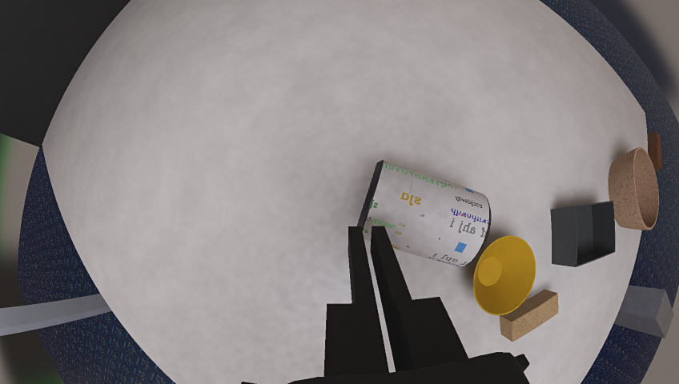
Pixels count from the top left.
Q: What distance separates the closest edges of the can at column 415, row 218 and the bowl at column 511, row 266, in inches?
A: 0.5 in
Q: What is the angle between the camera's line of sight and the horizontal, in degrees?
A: 81°
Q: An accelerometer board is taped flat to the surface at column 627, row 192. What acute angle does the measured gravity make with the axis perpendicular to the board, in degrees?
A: 85°
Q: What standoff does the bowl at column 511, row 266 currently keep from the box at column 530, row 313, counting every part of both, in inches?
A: 0.9 in
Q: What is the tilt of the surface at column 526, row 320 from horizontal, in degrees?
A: 0°
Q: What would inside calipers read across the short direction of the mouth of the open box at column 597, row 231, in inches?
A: 2.8 in
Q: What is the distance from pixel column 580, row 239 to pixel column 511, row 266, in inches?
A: 6.2 in
